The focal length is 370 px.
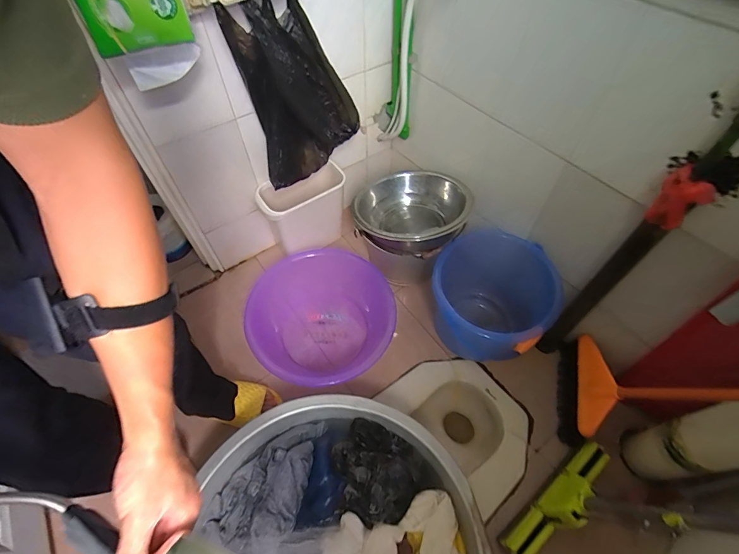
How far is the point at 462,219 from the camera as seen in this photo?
3.158 feet

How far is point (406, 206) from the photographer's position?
113.4 centimetres

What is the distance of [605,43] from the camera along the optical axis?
0.73m

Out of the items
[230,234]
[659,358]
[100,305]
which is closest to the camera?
[100,305]

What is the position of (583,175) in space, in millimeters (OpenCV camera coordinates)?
(480, -229, 822)

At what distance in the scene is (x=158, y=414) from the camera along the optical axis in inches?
12.97

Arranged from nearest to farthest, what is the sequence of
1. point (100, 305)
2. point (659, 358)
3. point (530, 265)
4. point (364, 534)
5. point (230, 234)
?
point (100, 305) → point (364, 534) → point (659, 358) → point (530, 265) → point (230, 234)

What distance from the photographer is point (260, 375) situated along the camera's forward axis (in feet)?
3.51

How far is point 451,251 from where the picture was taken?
1192mm

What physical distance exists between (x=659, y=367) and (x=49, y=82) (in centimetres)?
109.9

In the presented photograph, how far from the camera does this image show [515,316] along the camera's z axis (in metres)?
1.14

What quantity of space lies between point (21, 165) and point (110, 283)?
0.10m

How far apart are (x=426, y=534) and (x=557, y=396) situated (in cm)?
52.6

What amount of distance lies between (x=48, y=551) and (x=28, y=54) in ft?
3.44

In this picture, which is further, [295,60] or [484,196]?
[484,196]

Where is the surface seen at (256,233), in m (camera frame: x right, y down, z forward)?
(-0.373, -0.143, 1.209)

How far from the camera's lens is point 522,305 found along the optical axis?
43.35 inches

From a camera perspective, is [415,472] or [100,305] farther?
[415,472]

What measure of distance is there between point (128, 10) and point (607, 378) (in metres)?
1.22

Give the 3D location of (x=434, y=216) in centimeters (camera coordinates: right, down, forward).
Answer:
(19.7, -18.5, 111.2)

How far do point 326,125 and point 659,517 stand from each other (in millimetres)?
1070

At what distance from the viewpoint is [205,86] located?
2.748 ft

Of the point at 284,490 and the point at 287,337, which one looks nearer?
the point at 284,490
